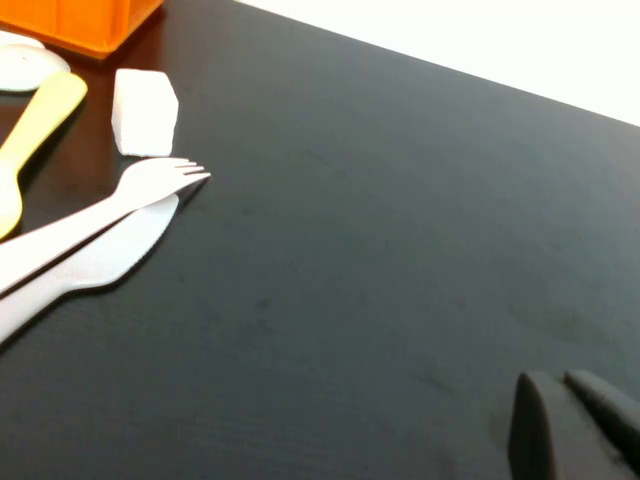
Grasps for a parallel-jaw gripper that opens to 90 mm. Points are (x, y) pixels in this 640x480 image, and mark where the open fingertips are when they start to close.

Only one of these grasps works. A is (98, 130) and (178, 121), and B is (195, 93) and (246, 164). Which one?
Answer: A

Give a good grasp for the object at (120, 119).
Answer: [[93, 126], [187, 130]]

